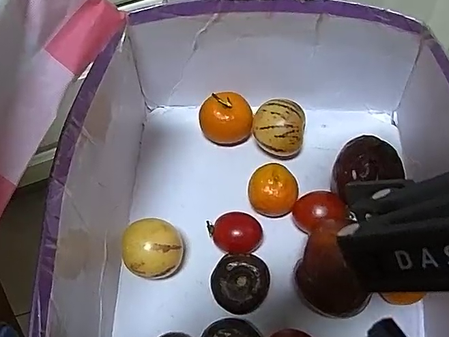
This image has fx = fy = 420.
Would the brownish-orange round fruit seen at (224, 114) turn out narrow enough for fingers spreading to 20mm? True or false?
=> False
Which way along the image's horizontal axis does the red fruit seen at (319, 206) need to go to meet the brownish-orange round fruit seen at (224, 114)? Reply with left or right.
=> left
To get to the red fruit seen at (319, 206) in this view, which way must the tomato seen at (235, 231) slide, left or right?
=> right
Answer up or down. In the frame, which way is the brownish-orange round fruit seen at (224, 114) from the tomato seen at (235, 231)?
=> up
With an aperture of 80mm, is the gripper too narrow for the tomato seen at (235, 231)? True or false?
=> False
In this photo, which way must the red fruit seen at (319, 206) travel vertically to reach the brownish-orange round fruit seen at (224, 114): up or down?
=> up
